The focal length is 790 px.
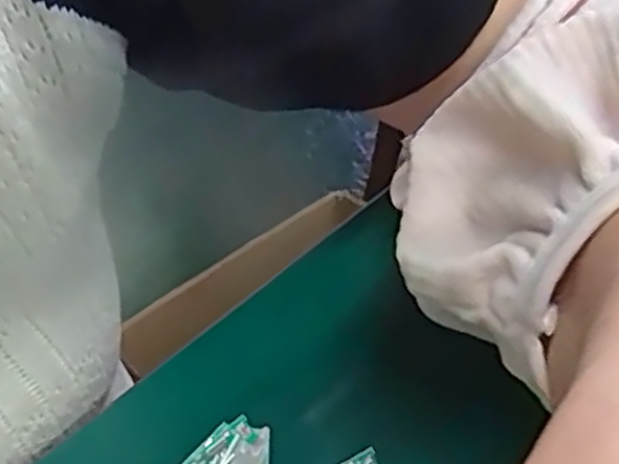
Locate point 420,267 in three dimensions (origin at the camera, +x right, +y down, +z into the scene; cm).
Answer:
(2.8, 0.9, 19.9)

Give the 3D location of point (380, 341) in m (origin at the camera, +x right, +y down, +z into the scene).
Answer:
(0.024, 0.038, 0.267)

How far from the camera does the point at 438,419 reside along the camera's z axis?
24.1cm

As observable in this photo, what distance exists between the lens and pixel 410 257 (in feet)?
0.673

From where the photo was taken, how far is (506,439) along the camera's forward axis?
0.739 feet

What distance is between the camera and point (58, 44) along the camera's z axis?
0.225 m

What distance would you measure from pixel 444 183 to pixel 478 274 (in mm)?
36

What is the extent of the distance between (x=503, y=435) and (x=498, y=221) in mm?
70

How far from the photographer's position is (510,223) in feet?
0.623

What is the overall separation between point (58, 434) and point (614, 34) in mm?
198

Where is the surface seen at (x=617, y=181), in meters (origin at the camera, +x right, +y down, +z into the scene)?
(0.063, -0.010, 0.164)

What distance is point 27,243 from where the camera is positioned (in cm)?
22.8

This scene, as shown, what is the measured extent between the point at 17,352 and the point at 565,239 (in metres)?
0.156

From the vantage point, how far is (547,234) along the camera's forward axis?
0.173 meters

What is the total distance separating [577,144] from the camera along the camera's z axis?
171 mm

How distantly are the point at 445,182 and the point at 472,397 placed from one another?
0.231ft

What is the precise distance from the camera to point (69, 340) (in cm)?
24.6

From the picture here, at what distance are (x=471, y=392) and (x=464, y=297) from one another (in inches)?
2.56
